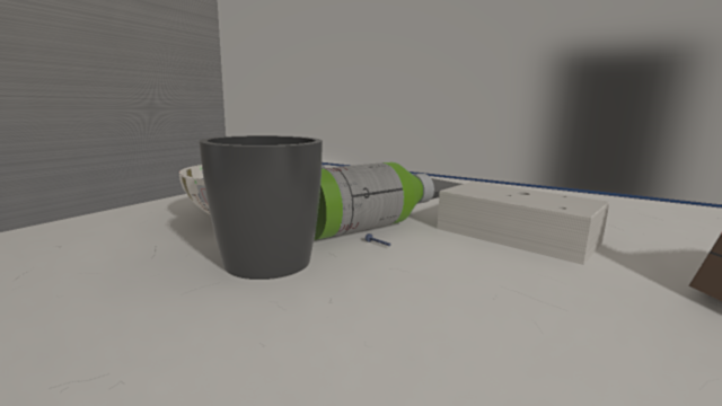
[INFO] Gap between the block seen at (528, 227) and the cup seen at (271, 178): 125 millimetres
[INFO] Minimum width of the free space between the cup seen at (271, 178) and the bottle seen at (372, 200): 11 millimetres
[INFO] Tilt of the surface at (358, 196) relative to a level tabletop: 72 degrees
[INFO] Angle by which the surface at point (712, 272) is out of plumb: 23 degrees
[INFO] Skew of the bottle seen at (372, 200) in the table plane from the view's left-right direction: 36 degrees
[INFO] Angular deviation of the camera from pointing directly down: 76 degrees
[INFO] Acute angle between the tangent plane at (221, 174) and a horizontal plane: 87 degrees
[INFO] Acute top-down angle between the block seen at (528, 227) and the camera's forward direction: 49 degrees
